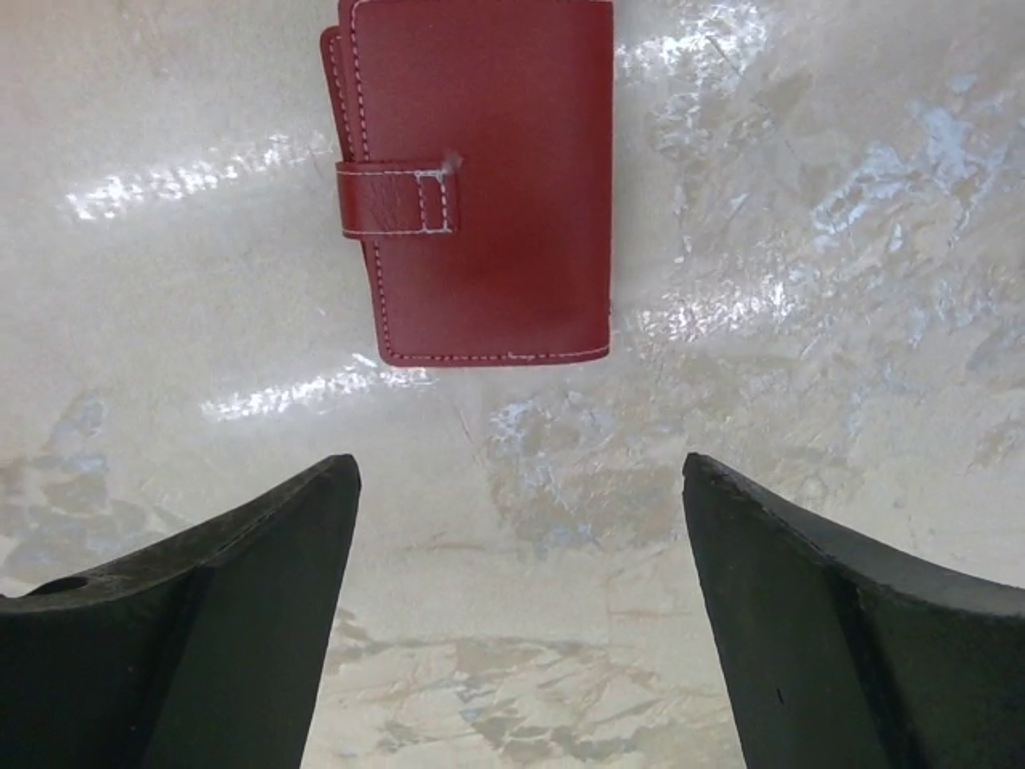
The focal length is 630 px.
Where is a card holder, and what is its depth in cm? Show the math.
Location: (471, 104)
Edge pixels: (338, 183), (610, 183)
Span in pixels = 610 - 338 = 272 px
True span ≈ 7.7 cm
Depth = focal length × true span / span in pixels = 630 × 7.7 / 272 = 17.8 cm
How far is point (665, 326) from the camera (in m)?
0.22
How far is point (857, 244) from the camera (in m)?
0.20
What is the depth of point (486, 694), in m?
0.31
